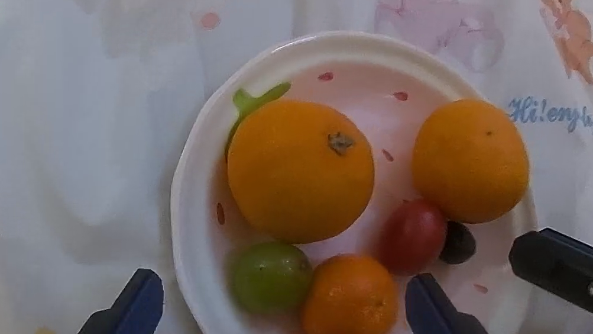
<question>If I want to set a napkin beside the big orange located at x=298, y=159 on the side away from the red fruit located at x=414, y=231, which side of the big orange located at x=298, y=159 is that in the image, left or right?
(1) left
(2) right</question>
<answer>(1)</answer>
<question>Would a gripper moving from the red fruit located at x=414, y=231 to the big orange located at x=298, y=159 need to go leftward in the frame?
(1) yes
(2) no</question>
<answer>(1)</answer>
